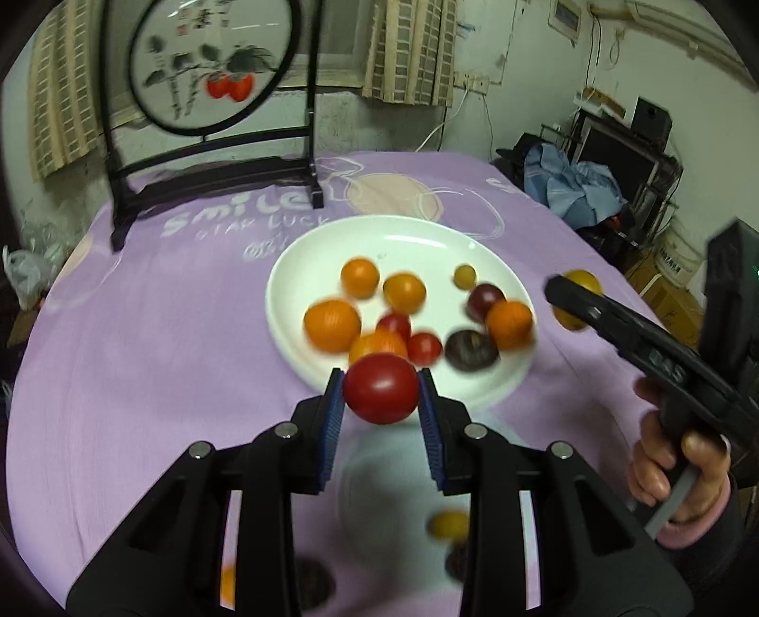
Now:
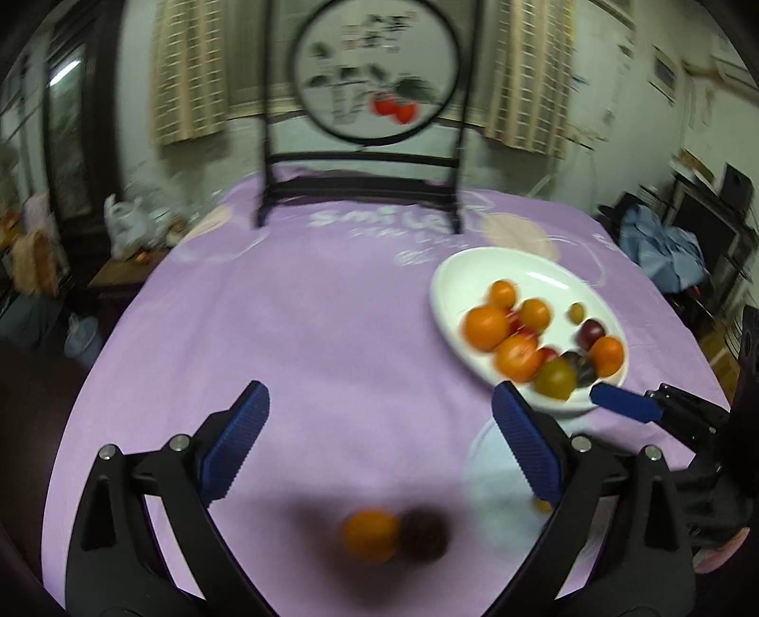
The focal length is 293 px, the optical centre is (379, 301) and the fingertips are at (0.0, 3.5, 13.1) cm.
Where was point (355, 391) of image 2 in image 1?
[194, 429]
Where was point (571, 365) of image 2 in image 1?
[459, 347]
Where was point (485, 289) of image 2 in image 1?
[342, 270]
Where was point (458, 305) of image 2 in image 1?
[305, 299]
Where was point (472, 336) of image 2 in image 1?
[314, 337]
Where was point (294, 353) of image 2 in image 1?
[137, 395]
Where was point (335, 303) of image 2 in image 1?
[175, 326]
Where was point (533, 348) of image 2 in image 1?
[399, 337]
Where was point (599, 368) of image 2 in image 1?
[500, 341]
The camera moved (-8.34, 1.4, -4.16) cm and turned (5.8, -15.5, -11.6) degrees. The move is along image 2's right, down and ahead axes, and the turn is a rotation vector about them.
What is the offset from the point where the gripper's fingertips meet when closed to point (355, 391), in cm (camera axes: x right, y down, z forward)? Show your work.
Match in image 1: (194, 429)
Lens distortion: too large to triangulate
Depth ≈ 24.2 cm
Right of the camera ≈ -2.1 cm
Down from the camera ≈ 7.7 cm
Offset = (right, down, depth) − fingertips = (-2.1, 7.7, 24.2) − (0.0, 3.5, 13.1) = (-2.1, 4.2, 11.1) cm
Would closing now pinch that exact spot? no
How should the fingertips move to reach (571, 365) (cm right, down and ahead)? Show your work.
Match in image 1: (459, 347)
Lens distortion: too large to triangulate
Depth ≈ 23.9 cm
Right of the camera ≈ 19.0 cm
Down from the camera ≈ 6.3 cm
Offset = (right, down, depth) − fingertips = (19.0, 6.3, 23.9) − (0.0, 3.5, 13.1) = (19.0, 2.8, 10.8) cm
Would closing now pinch that exact spot? no
